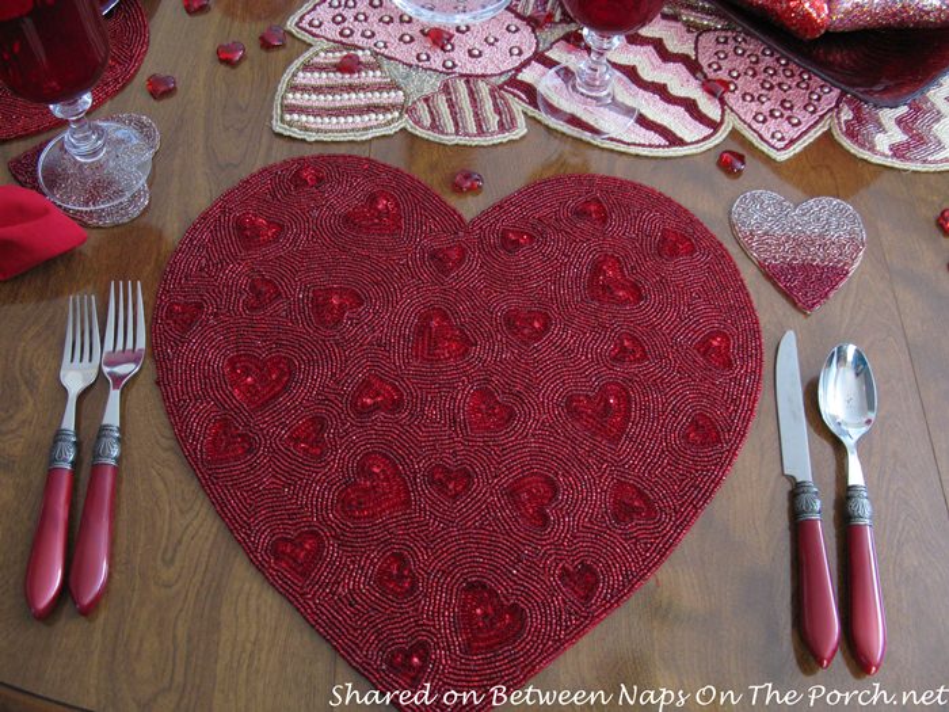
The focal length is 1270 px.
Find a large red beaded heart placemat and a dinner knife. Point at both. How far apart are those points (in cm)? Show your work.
Large red beaded heart placemat: pixel (454, 404), depth ≈ 78.4 cm
Dinner knife: pixel (804, 513), depth ≈ 74.8 cm
Offset across the image ≈ 21.6 cm
Depth offset = 78.4 - 74.8 = 3.6 cm
Straight-line distance = sqrt(offset across the image^2 + depth offset^2) = sqrt(21.6^2 + 3.6^2) = 21.9 cm
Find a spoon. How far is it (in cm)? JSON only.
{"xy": [861, 549], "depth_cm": 73.7}
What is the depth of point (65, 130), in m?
0.88
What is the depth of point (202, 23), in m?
0.95
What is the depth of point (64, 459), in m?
0.74
